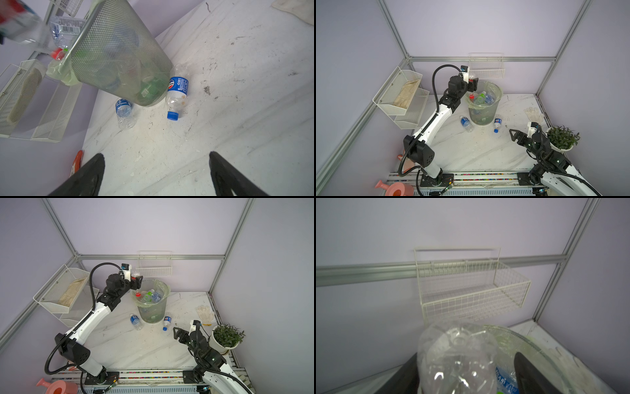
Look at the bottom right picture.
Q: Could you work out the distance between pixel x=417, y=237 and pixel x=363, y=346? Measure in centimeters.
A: 37.8 centimeters
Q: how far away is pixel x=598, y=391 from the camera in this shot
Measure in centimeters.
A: 48.2 centimeters
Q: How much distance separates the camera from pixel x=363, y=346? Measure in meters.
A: 0.371 meters
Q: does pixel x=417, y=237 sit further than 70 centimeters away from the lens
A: no
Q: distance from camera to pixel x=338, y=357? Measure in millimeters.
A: 352 millimeters
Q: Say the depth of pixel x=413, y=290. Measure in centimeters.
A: 35.1 centimeters
